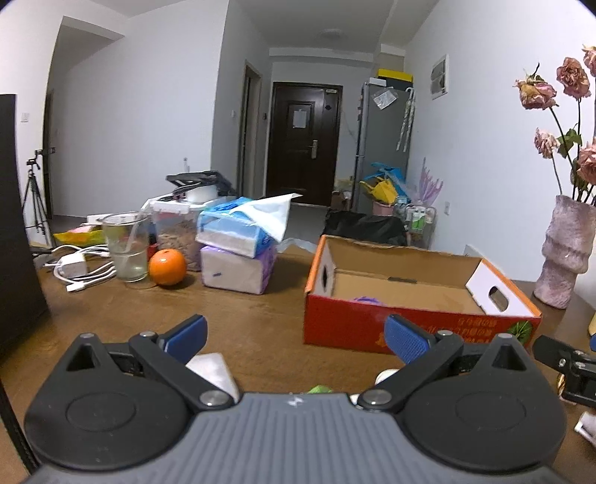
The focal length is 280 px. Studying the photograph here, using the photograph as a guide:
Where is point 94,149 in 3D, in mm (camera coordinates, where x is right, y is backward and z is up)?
(-2411, -2515, 1180)

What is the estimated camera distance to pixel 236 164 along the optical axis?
131.72 inches

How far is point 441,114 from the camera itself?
1765 millimetres

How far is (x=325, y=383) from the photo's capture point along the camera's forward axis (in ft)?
0.860

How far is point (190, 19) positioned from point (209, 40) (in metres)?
0.405

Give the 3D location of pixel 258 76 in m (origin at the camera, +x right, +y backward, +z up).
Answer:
(-0.551, -3.429, 2.468)

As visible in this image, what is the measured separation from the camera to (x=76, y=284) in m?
0.355

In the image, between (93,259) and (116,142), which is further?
(116,142)

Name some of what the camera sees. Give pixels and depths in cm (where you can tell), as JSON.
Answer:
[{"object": "worktop", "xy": [242, 328], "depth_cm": 34.1}, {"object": "green scrap", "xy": [319, 389]}, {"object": "tissue packs", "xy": [238, 242], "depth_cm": 39.4}]

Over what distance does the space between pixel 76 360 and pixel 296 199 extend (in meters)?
4.768

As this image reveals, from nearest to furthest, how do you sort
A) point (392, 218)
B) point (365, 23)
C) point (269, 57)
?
point (392, 218) → point (365, 23) → point (269, 57)

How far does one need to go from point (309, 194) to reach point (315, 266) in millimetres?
4435

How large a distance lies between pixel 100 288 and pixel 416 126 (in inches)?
112.83

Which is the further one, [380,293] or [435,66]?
[435,66]

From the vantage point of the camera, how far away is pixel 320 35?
10.244ft

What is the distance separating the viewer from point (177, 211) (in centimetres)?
42.6

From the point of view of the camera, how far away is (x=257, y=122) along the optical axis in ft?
12.442

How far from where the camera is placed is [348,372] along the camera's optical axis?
0.278 meters
